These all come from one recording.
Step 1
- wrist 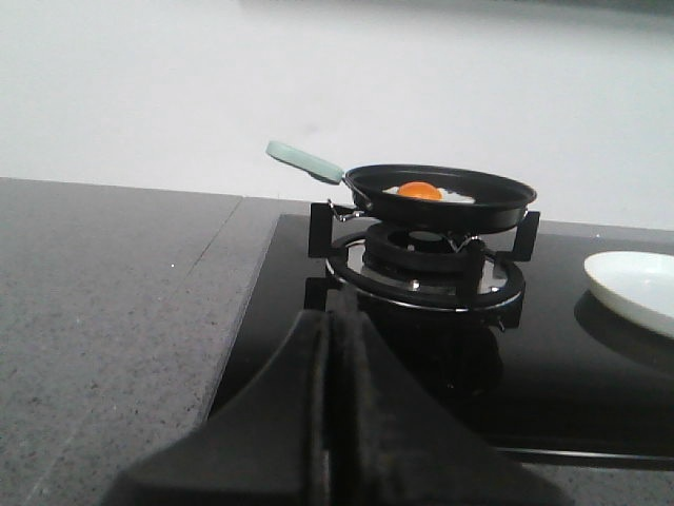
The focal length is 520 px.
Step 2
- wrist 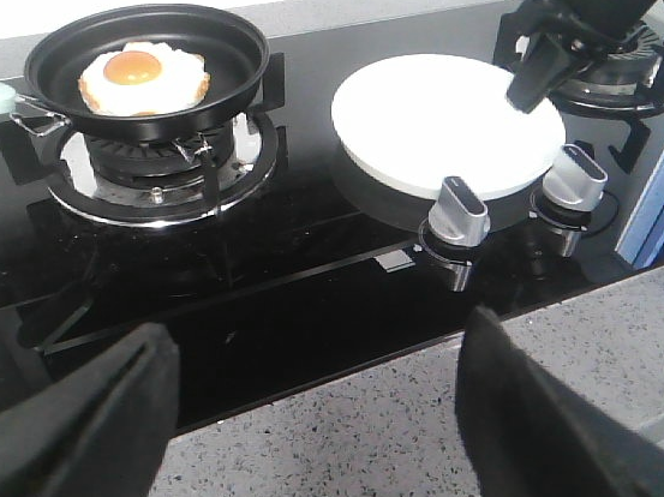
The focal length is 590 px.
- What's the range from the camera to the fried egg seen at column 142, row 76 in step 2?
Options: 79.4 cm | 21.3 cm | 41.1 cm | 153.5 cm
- 41.1 cm
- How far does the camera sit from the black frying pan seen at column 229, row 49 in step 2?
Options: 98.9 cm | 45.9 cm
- 45.9 cm
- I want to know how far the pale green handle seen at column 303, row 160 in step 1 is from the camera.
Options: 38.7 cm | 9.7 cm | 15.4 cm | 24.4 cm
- 38.7 cm
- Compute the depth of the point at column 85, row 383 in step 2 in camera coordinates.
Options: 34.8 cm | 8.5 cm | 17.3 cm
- 8.5 cm
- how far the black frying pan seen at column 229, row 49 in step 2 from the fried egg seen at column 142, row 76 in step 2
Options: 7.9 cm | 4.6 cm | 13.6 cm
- 7.9 cm
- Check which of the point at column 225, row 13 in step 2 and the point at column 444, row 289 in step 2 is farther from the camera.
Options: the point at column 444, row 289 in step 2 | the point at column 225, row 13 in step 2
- the point at column 225, row 13 in step 2
